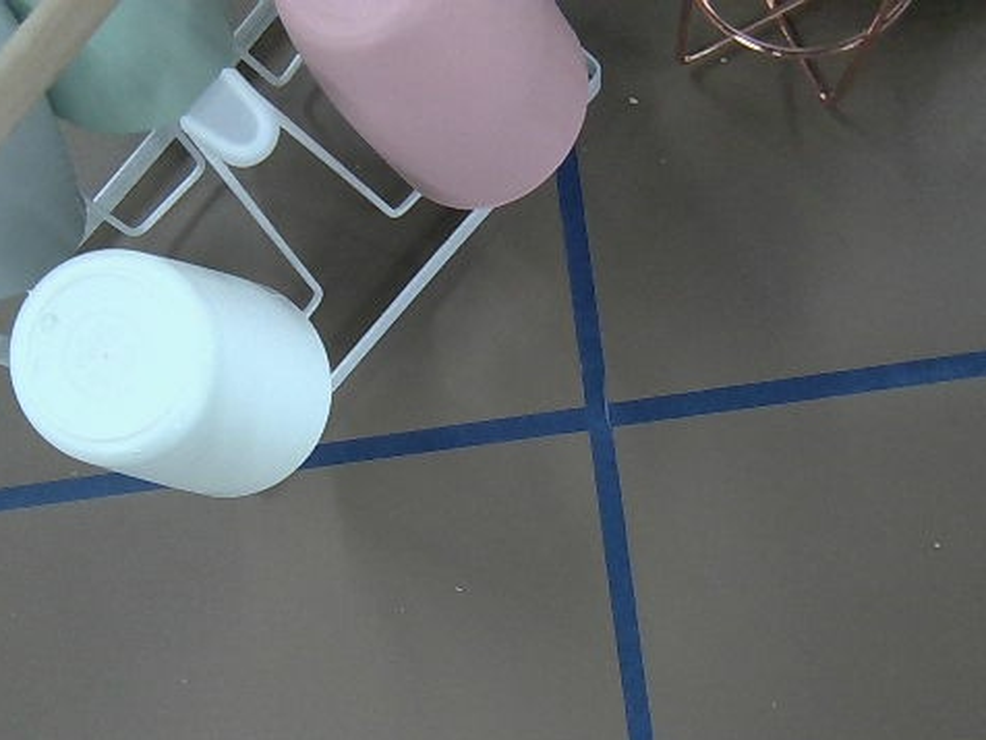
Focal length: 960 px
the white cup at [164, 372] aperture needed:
0.060 m
